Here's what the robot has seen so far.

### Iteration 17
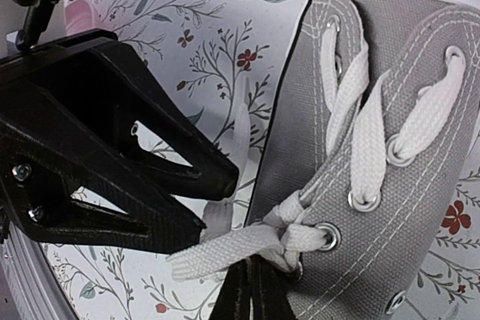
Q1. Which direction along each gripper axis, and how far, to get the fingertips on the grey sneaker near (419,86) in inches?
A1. right by 1.8in, up by 2.6in and forward by 0.2in


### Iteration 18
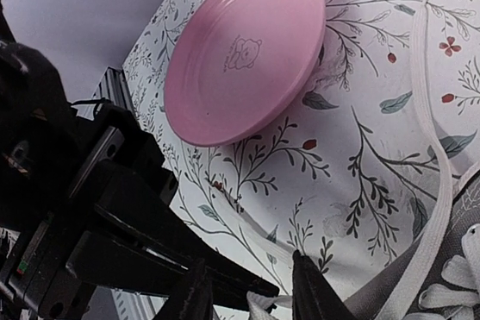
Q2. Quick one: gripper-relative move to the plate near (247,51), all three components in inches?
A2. left by 0.0in, up by 1.1in and forward by 8.5in

